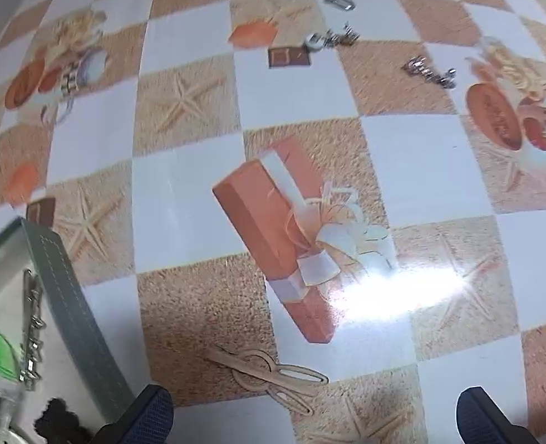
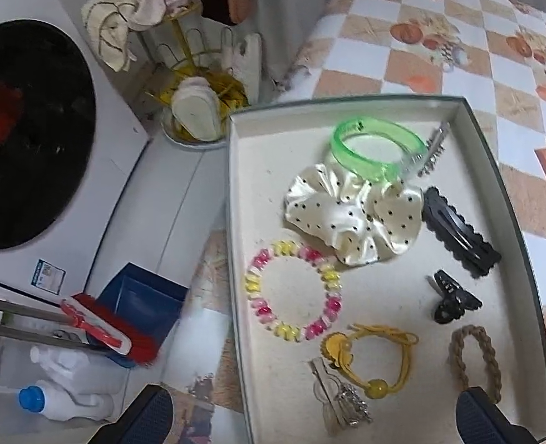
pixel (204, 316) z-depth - 25 cm
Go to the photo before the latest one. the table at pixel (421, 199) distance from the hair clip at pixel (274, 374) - 11 cm
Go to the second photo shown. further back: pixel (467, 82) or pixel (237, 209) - pixel (467, 82)
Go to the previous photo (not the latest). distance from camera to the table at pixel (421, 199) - 16 cm
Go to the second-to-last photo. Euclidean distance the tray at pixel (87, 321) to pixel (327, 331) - 12 cm
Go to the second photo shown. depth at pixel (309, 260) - 24 cm
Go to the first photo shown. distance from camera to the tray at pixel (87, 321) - 14 cm
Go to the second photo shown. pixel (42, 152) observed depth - 64 cm
